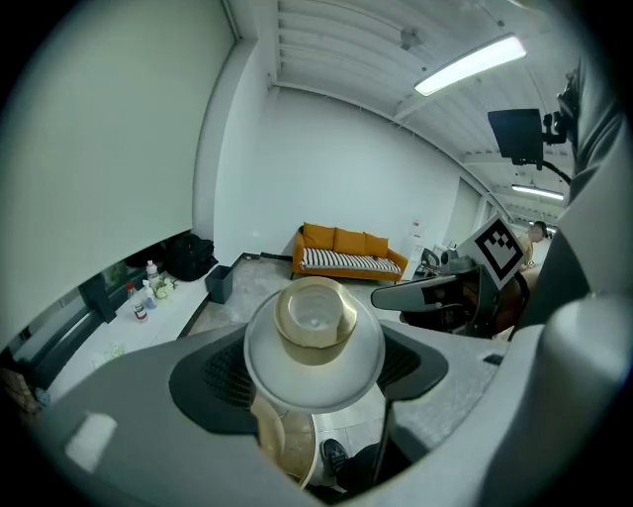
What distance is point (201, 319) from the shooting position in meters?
1.039

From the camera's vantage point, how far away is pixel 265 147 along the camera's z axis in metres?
1.834

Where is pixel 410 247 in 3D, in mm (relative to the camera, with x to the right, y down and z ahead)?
(1785, -100, 2521)

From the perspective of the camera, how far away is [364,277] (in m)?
2.043

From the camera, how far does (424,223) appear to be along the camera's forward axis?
243.4cm

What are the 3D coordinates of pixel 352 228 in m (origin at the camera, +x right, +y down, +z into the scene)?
(0.625, -0.406, 2.451)

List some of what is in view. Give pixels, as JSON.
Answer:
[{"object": "container", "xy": [314, 332]}]

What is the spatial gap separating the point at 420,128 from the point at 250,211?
3.237 m

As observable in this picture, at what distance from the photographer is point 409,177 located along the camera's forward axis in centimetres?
229.4

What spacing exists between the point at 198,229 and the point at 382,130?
9.638ft

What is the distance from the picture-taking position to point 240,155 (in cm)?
139.1

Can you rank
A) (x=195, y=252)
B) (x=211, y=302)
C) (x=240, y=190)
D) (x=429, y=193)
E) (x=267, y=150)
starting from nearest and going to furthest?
(x=195, y=252)
(x=211, y=302)
(x=240, y=190)
(x=267, y=150)
(x=429, y=193)

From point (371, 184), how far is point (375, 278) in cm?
150.4

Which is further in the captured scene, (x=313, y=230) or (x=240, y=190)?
(x=313, y=230)

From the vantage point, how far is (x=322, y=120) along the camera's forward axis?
71.27 inches

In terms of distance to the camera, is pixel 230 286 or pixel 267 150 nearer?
pixel 230 286

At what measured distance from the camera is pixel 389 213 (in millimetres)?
2459

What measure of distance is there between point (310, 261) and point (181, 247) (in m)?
1.333
